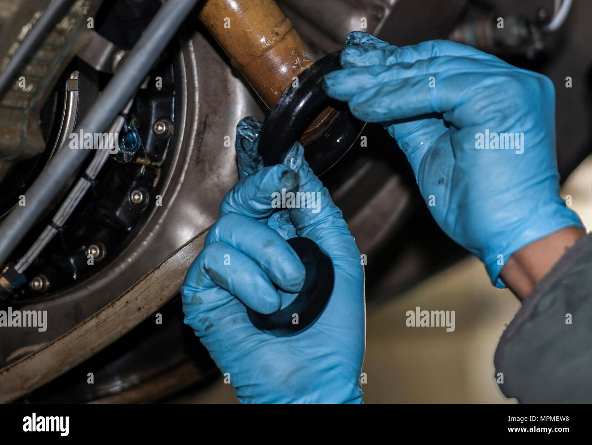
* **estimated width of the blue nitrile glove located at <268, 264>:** 11.2 cm
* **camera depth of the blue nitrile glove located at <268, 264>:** 40.2 cm
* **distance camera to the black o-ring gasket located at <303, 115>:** 38.8 cm
